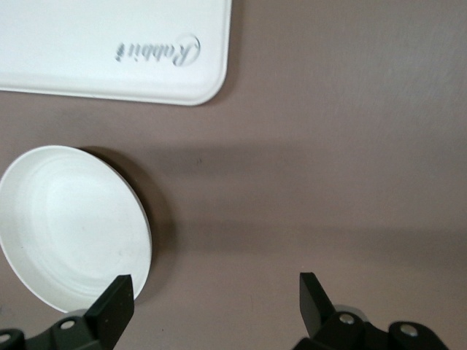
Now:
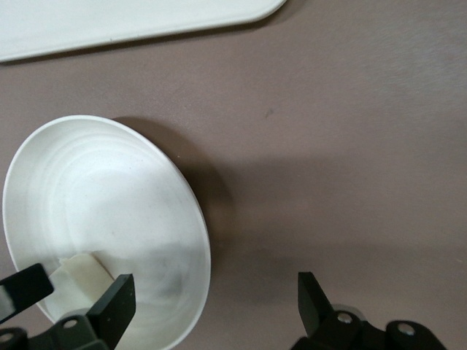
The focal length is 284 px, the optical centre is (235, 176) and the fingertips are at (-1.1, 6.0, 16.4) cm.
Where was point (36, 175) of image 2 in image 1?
[21, 188]
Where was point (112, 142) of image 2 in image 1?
[79, 163]
